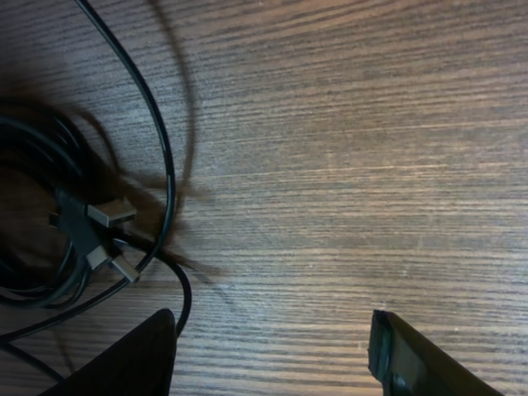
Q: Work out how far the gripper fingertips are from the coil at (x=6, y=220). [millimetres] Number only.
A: 175
